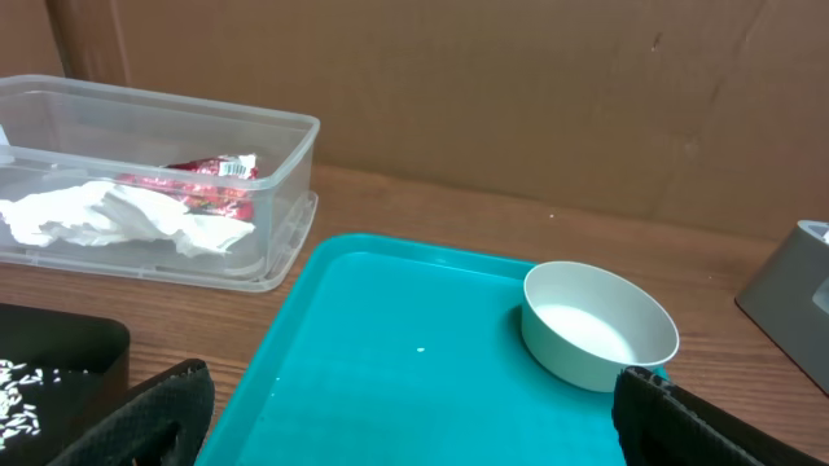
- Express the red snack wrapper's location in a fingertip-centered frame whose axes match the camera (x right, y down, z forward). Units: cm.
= [-15.7, -6.0, 22.5]
